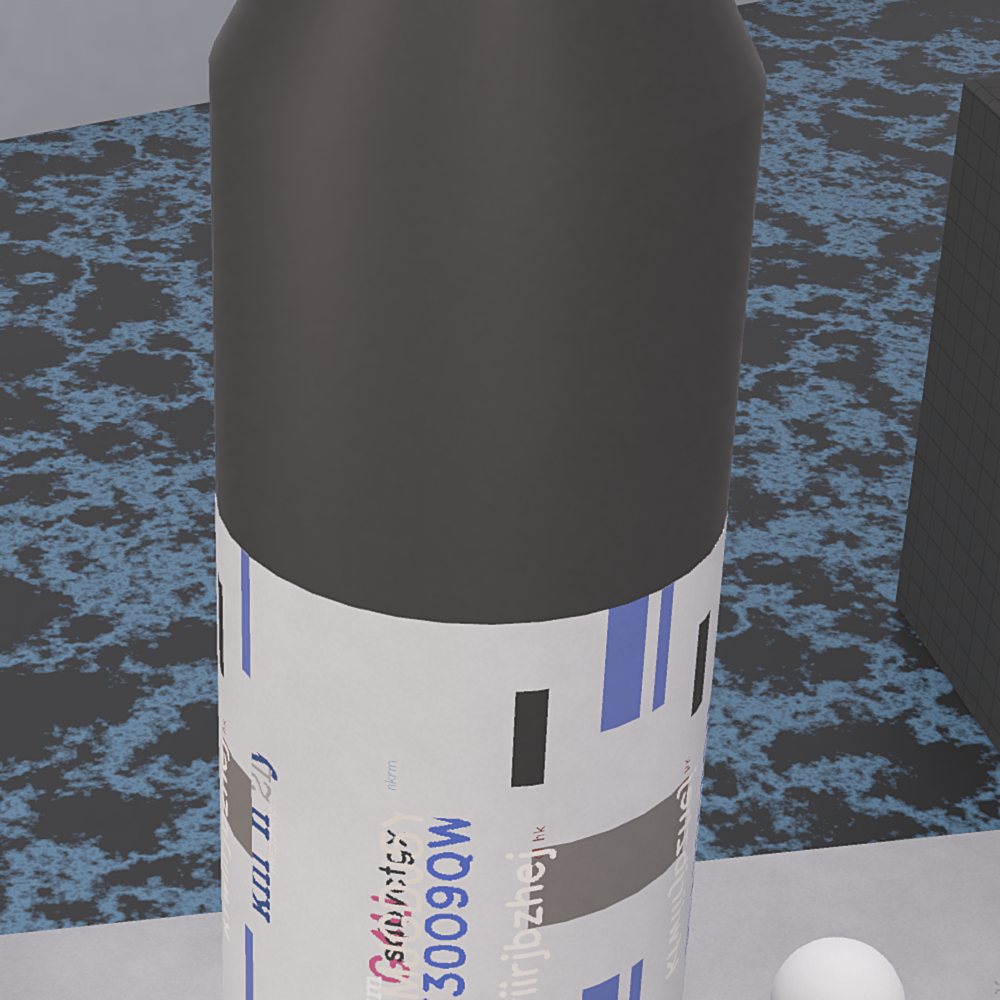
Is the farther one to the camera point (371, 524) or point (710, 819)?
point (710, 819)

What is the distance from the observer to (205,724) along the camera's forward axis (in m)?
2.08

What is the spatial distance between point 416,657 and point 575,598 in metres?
0.03

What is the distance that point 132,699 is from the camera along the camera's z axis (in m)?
2.11

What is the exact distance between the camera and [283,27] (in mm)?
380

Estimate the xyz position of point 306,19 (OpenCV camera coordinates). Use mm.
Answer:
(-28, -71, 377)

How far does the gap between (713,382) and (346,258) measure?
6.5 centimetres

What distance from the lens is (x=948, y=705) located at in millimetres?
2146

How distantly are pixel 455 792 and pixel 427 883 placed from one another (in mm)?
19

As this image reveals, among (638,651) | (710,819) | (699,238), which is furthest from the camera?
(710,819)

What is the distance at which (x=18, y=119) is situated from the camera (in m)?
3.21

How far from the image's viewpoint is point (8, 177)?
3.10 metres

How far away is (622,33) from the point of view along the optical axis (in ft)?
1.22

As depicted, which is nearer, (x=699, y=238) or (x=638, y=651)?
(x=699, y=238)

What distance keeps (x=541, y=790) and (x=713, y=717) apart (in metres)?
1.71

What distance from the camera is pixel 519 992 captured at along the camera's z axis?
441 mm

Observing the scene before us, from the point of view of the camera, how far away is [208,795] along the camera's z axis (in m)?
1.99

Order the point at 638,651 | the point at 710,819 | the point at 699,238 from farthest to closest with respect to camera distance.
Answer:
the point at 710,819
the point at 638,651
the point at 699,238

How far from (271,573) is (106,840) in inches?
61.45

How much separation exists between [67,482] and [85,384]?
211mm

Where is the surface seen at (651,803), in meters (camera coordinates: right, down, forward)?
(0.026, 0.052, 0.438)

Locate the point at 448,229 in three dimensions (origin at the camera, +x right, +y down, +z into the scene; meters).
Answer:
(-0.007, -0.039, 0.372)
